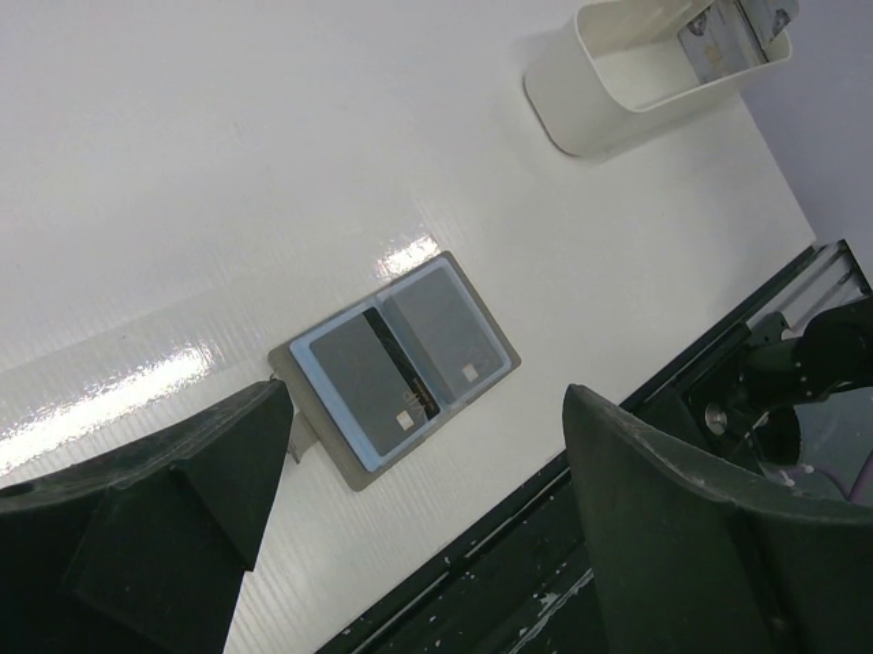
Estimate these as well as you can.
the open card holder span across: 10 cm
